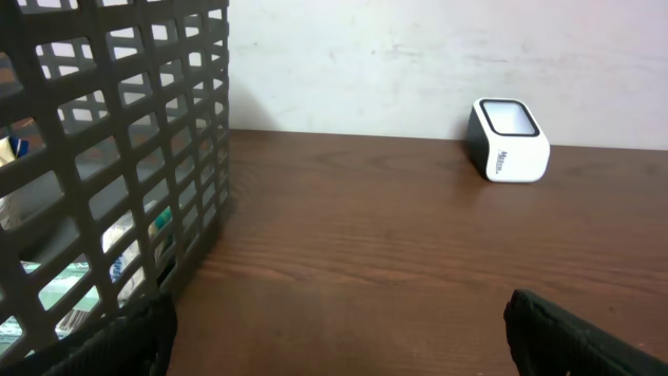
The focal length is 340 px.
point [443, 345] distance from viewpoint: 0.27 m
point [233, 176] depth value: 0.48 m
d_depth(point [626, 221], point [278, 278]): 0.10 m
point [626, 221] distance from point [233, 176]: 0.51 m
viewer distance to point [455, 238]: 0.38 m
est. distance point [455, 238] to point [491, 113]: 0.23 m
point [299, 224] z-depth: 0.39 m
3D dist point [299, 224] to point [443, 345]: 0.20 m
